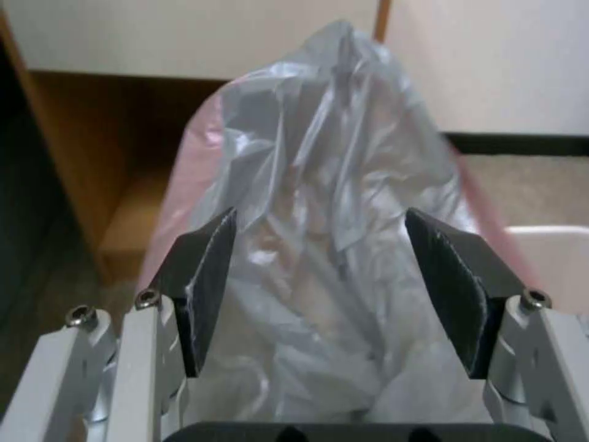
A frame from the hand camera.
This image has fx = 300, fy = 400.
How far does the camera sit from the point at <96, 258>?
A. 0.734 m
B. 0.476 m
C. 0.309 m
B
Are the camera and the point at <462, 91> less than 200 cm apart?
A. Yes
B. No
A
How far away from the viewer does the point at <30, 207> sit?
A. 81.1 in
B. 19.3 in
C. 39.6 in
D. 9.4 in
B
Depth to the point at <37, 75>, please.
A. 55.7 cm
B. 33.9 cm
B
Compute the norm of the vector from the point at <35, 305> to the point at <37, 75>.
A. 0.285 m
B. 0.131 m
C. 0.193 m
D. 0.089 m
A
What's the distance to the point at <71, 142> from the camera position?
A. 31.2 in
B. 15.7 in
B
